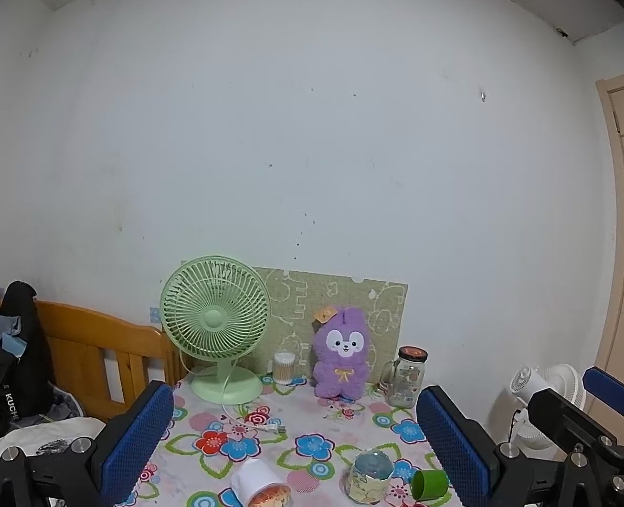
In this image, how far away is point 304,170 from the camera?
0.73m

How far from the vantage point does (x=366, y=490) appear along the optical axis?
1.029ft

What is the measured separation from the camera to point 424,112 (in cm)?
74.3

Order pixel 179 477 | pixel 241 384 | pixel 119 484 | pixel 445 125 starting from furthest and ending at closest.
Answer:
pixel 445 125
pixel 241 384
pixel 179 477
pixel 119 484

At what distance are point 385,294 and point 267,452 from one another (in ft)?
1.62

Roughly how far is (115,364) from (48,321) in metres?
0.29

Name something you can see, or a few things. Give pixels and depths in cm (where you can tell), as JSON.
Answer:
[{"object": "white paper cup", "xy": [260, 490], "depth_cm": 27.8}, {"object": "green desk fan", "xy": [216, 329], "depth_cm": 51.4}, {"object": "yellow band", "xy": [369, 477]}, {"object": "purple plush toy", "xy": [341, 353], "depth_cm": 66.1}, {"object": "cotton swab jar", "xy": [284, 368], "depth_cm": 70.0}, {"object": "wooden bed", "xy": [100, 348], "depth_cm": 68.1}]

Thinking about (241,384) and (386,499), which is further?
(241,384)

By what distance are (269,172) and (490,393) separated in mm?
993

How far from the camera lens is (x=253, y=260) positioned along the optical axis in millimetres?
733

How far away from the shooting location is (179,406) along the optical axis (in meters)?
0.52

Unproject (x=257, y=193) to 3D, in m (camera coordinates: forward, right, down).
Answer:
(0.725, -0.136, -0.154)

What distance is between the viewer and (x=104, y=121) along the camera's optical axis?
67.6cm

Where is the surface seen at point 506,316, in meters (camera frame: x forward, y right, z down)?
(0.788, 0.639, 0.178)

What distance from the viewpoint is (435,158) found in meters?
0.75

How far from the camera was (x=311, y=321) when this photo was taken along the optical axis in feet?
2.46

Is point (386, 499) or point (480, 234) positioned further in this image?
point (480, 234)

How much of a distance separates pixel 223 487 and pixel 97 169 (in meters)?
0.88
